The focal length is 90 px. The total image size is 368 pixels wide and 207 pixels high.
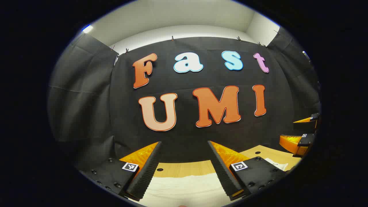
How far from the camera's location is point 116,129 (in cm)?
66.5

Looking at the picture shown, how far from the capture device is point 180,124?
0.664 metres

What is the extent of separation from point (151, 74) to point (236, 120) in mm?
791

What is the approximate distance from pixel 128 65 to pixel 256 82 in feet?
3.969

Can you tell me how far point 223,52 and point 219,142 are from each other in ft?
2.842

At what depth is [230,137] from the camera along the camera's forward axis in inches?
24.14

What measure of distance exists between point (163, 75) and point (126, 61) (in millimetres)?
482

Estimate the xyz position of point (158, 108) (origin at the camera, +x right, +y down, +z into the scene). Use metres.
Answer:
(-0.188, 0.028, 0.675)

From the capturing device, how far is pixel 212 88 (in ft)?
2.067

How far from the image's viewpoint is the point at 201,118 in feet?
2.067

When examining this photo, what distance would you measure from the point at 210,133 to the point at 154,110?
47.4 cm

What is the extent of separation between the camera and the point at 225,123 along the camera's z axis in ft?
2.067

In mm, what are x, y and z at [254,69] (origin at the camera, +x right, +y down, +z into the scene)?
(644, -361, 594)

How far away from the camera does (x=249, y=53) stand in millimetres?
590

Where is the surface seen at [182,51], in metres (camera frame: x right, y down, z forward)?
(-0.002, -0.555, 0.713)

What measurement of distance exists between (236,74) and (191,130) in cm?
63.2

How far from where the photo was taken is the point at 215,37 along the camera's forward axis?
0.654m

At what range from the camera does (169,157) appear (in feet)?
2.159
